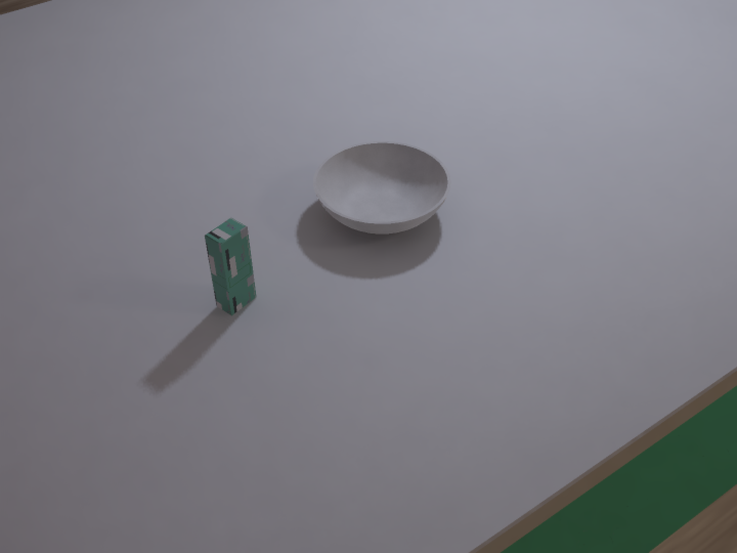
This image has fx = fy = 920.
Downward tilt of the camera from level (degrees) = 42
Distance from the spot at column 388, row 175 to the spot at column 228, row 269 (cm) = 24
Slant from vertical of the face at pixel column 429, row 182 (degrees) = 41
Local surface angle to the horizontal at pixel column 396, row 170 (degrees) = 45
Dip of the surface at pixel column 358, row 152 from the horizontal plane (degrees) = 67
